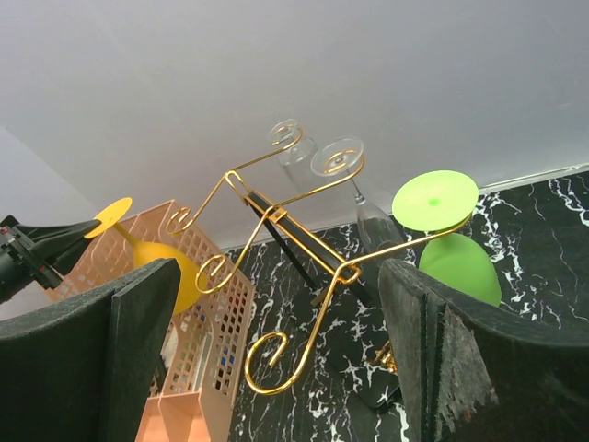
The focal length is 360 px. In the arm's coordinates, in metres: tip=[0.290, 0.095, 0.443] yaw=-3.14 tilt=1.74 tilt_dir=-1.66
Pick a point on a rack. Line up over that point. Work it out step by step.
Rack: pixel (296, 238)
Going straight down, the gripper lands: below the image
Gap right in the image: about -0.060 m
Gap up in the image: about 0.190 m
Image right, in the arm's axes = (cos(yaw), sin(yaw)) = (cos(-3.14), sin(-3.14)) = (-1.000, -0.002)
Image up, in the arm's axes = (-sin(yaw), cos(yaw)) = (0.002, -1.000)
Move = gap right * image right + gap up * image up = -0.060 * (-1.000, -0.002) + 0.190 * (0.002, -1.000) = (0.060, -0.190) m
New position = tip + move = (0.290, 0.095) + (0.060, -0.190) = (0.350, -0.095) m
Length of the move = sqrt(0.060^2 + (-0.190)^2) = 0.199 m
Lined up before the move (within 0.02 m)? 0.199 >= 0.02, so no
